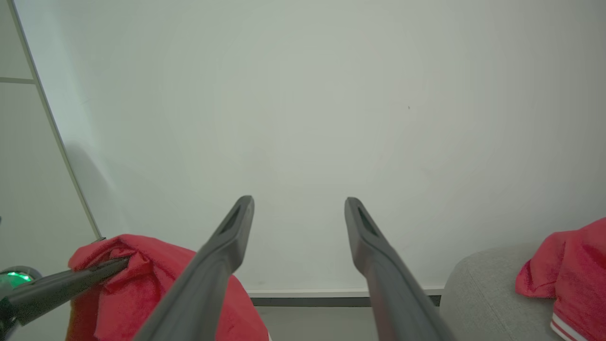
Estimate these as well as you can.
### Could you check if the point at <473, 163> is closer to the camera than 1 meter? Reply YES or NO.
YES

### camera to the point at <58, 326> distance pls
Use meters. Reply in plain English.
The point at <58, 326> lies at roughly 0.612 meters from the camera.

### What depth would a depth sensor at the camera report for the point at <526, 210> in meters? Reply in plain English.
In this image, the depth of the point at <526, 210> is roughly 0.554 meters.

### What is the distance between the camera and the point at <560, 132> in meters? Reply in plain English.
Relative to the camera, the point at <560, 132> sits at a depth of 0.484 meters.

